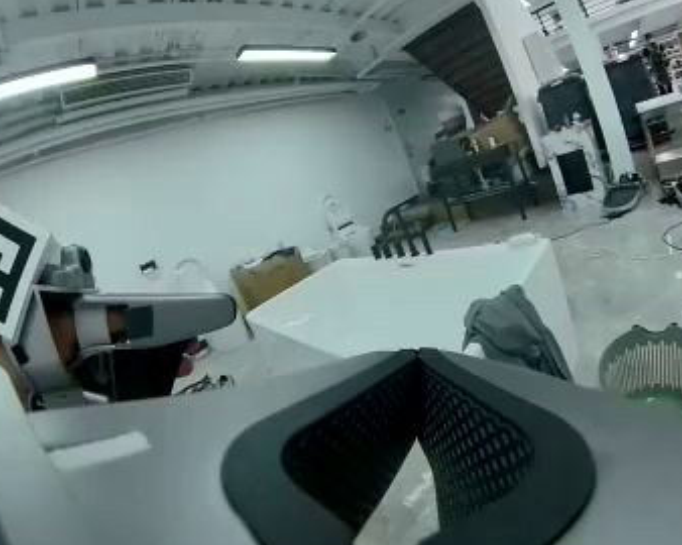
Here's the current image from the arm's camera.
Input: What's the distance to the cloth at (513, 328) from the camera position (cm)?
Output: around 62.2cm
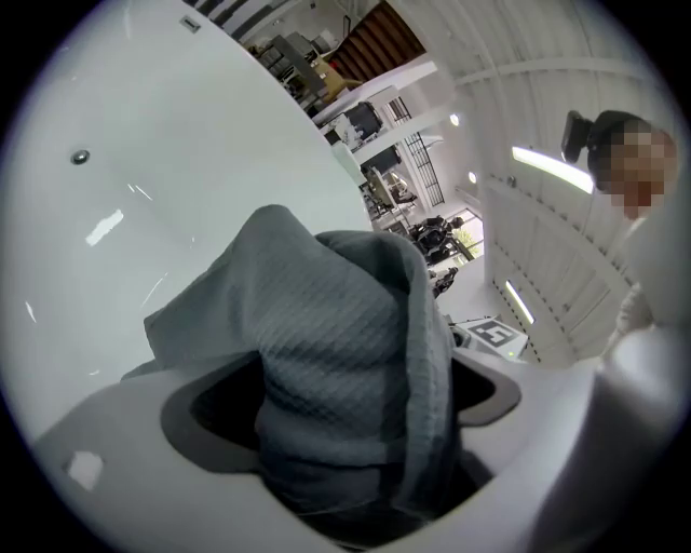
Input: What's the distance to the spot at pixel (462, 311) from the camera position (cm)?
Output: around 473.8cm
